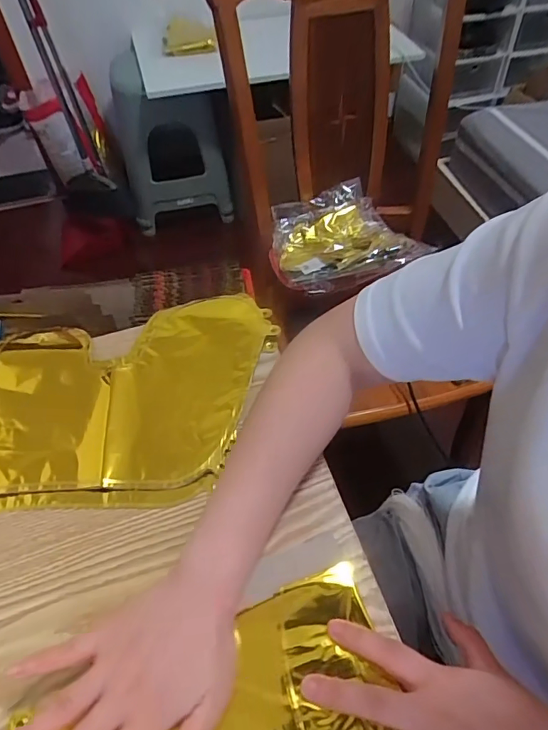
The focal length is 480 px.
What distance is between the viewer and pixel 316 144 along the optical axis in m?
1.089

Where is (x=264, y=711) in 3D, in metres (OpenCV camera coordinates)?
(-0.006, 0.220, 0.307)

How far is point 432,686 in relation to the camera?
0.974 ft

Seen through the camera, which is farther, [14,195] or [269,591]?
[14,195]

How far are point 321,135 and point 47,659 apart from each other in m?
1.074

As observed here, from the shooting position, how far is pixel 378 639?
1.044ft

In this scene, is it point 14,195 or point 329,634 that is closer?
point 329,634

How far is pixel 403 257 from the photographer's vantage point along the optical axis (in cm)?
93.2

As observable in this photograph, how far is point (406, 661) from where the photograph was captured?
1.011 feet

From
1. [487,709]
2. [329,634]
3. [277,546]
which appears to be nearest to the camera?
[487,709]

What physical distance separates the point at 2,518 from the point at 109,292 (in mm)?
567

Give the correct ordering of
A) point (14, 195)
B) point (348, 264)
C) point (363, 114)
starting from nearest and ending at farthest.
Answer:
point (348, 264)
point (363, 114)
point (14, 195)

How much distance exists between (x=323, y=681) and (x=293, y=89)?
3.497ft

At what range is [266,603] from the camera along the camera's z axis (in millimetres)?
343

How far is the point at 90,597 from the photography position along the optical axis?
0.350m

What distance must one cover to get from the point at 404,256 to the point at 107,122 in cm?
150.4

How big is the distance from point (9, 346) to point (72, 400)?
129 millimetres

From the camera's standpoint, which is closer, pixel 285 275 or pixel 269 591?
pixel 269 591

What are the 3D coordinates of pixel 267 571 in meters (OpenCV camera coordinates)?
(-0.004, 0.152, 0.355)

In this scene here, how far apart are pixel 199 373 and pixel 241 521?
17.6 cm

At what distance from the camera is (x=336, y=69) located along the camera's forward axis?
0.969m

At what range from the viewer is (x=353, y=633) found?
323 millimetres

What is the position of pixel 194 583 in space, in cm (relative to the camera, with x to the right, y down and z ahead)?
(-5.2, 14.3, 31.6)
